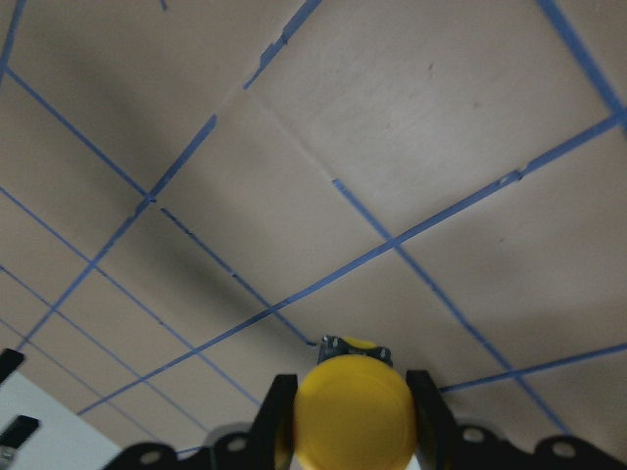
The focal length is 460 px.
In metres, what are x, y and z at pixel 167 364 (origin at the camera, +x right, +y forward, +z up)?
(-0.300, 0.922, -0.263)

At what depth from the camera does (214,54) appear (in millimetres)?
461

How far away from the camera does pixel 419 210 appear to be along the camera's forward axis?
0.49 metres

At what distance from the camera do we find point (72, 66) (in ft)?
1.75

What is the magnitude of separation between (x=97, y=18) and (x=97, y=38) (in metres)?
0.02

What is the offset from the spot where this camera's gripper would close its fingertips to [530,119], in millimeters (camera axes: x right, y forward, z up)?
(176, 237, 158)

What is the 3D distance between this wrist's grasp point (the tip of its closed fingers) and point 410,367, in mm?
535

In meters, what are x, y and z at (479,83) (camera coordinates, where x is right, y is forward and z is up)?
(0.141, 0.393, 0.131)

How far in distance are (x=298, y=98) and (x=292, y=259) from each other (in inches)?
8.97

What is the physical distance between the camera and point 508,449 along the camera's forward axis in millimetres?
109

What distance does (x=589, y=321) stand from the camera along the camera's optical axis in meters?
0.51

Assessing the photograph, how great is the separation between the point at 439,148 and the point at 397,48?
0.10 m

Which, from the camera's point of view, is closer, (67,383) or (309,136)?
(309,136)

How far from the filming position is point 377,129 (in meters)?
0.45

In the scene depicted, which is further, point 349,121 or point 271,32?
point 349,121

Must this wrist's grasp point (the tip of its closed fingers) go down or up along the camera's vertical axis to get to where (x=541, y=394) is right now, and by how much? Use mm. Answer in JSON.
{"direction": "down", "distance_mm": 154}

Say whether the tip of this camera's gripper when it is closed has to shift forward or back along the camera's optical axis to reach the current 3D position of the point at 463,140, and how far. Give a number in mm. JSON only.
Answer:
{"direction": "forward", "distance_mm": 269}

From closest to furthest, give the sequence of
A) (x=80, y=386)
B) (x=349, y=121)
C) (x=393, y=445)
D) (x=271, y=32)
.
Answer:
1. (x=393, y=445)
2. (x=271, y=32)
3. (x=349, y=121)
4. (x=80, y=386)

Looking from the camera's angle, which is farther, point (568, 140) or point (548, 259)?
point (548, 259)

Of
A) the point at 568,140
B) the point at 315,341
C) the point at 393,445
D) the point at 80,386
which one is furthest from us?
the point at 80,386

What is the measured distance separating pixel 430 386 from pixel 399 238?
15.30 inches

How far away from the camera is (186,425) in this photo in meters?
1.08

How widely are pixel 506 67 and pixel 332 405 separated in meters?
0.34

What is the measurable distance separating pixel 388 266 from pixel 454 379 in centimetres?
21.5

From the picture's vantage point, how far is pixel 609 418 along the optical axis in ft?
1.93

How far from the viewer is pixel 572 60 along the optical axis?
35.9 centimetres

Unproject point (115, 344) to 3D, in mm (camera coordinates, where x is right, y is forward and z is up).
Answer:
(-416, 945, -227)
